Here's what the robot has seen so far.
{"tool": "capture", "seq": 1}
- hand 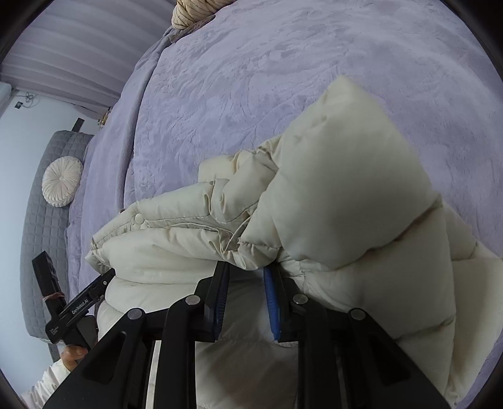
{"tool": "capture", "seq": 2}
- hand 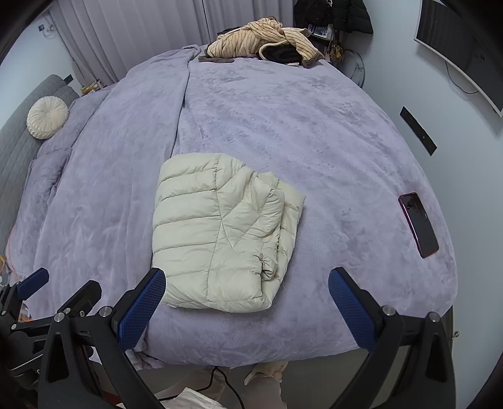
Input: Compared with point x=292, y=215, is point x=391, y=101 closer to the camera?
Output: No.
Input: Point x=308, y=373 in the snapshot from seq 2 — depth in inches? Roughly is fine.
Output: About 26 inches.
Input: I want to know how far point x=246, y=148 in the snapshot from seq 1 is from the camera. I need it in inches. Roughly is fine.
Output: About 5 inches.
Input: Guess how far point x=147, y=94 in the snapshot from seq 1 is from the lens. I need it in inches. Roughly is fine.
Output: About 14 inches.
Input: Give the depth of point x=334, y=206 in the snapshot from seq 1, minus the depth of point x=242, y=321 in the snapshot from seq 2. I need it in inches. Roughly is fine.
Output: -10 inches.
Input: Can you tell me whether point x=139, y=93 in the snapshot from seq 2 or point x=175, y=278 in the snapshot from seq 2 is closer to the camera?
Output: Point x=175, y=278 in the snapshot from seq 2.
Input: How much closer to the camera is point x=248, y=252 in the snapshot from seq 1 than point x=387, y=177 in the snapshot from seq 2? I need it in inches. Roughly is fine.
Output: 11 inches.
